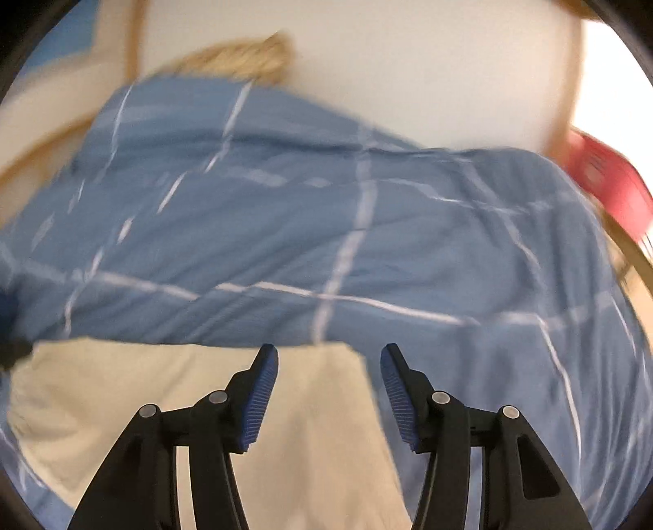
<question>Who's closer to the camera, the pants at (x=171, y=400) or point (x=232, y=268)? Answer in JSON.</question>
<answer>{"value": "pants at (x=171, y=400)"}</answer>
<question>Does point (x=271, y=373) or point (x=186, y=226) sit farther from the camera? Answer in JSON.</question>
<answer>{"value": "point (x=186, y=226)"}</answer>
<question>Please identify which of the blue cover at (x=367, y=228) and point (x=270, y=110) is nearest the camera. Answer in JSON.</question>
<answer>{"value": "blue cover at (x=367, y=228)"}</answer>
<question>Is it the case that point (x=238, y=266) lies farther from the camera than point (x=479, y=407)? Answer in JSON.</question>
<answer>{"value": true}</answer>
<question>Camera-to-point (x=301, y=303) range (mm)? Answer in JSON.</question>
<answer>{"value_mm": 246}</answer>
